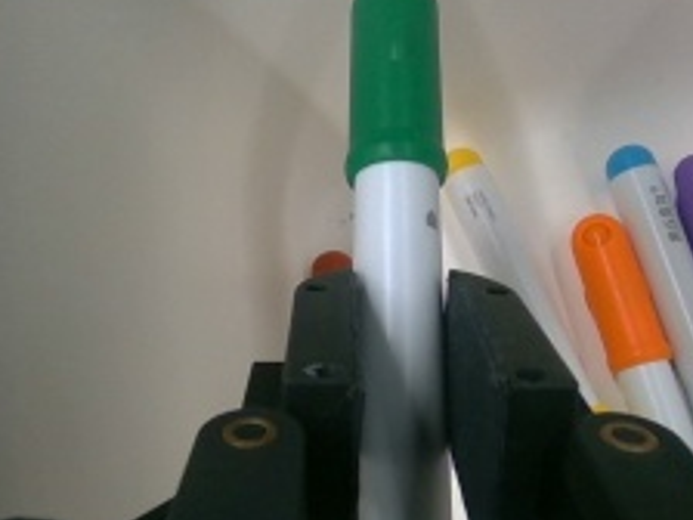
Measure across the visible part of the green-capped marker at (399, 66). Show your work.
Real size ≈ 1.5 cm
Endpoints: (354, 66), (437, 66)
Size in the image = 437 - 354 = 83 px
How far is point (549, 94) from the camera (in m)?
0.209
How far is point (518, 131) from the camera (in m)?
0.216
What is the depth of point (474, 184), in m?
0.216
